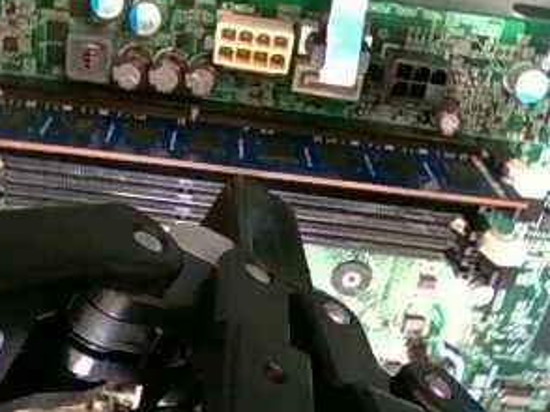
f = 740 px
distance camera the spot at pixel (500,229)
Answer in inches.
I'd say 8.4 inches.
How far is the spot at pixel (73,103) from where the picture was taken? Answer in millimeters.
Somewhere near 185 millimeters.
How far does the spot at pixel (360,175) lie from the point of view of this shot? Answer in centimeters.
I'd say 17.6 centimeters.
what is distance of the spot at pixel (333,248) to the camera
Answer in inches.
Close to 8.6 inches.
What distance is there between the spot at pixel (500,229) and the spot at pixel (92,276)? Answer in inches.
Roughly 5.8 inches in a straight line.
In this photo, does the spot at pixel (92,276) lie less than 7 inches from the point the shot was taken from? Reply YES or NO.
YES
